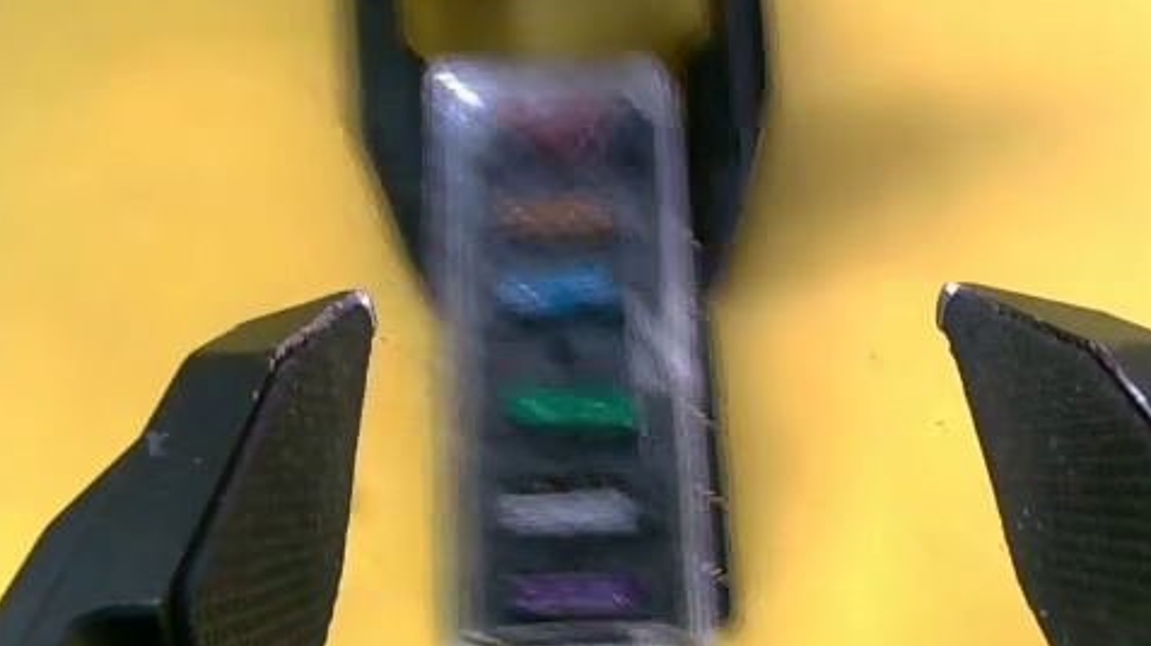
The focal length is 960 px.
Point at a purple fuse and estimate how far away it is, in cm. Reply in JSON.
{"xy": [544, 594], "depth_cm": 14.2}
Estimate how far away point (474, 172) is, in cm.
15.5
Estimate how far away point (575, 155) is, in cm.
15.5
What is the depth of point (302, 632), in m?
0.079
